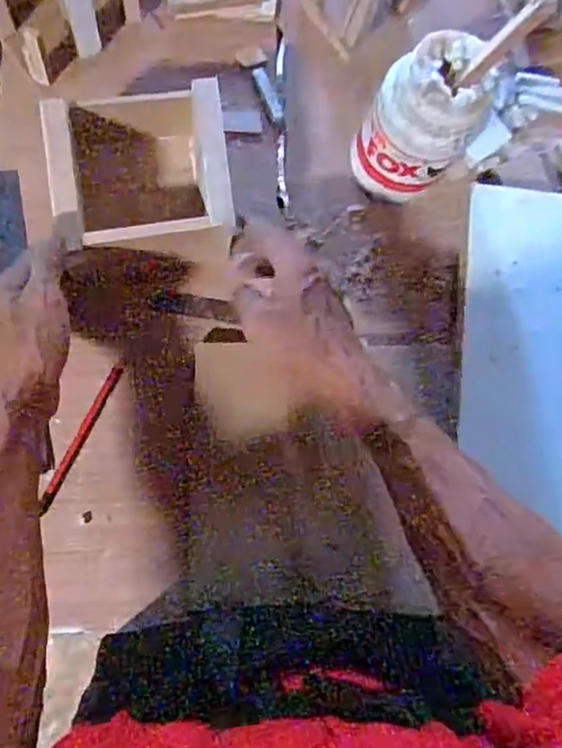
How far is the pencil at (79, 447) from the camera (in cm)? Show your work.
Opposite edges: (122, 364), (39, 513)
Physical size parallel to the image plane ≈ 13.4 cm
Size in the image = √((122 − 39)² + (513 − 364)²) = 171 px
Focal length ≈ 670 px
Distance from the camera = focal length × physical size / size in the image = 670 × 13.4 / 171 = 52.5 cm
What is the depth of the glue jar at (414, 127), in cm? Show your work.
Opposite edges: (468, 32), (384, 199)
Physical size parallel to the image plane ≈ 14.2 cm
Size in the image = √((468 − 384)² + (199 − 32)²) = 187 px
Distance from the camera = focal length × physical size / size in the image = 670 × 14.2 / 187 = 50.9 cm
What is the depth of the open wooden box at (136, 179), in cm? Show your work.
Opposite edges: (46, 170), (230, 170)
Physical size parallel to the image plane ≈ 14.0 cm
Size in the image = 230 − 46 = 184 px
Distance from the camera = focal length × physical size / size in the image = 670 × 14.0 / 184 = 51.0 cm
